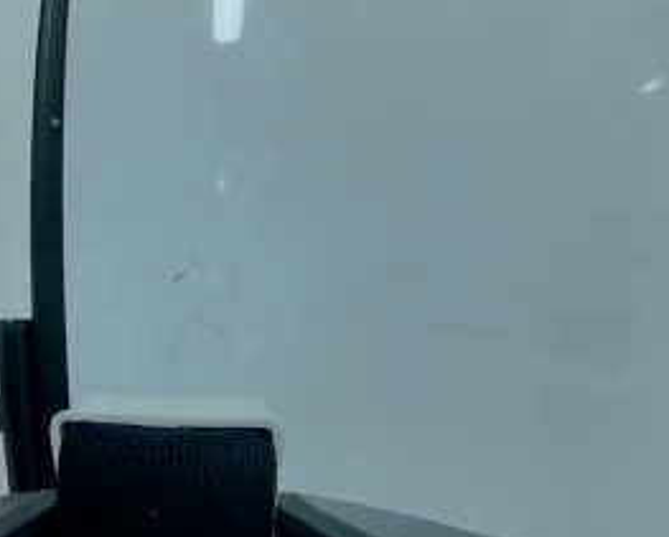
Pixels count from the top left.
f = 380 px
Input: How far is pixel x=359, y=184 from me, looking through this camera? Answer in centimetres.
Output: roughly 22.2 cm
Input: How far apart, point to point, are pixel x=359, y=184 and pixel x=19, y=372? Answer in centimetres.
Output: roughly 21.7 cm
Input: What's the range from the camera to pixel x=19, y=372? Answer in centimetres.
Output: roughly 15.1 cm
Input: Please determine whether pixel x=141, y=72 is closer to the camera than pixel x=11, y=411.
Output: no
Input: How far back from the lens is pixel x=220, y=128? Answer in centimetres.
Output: roughly 20.3 cm
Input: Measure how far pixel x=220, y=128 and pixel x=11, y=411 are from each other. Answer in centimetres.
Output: roughly 19.8 cm
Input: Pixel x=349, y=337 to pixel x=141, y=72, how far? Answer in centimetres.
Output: roughly 19.2 cm
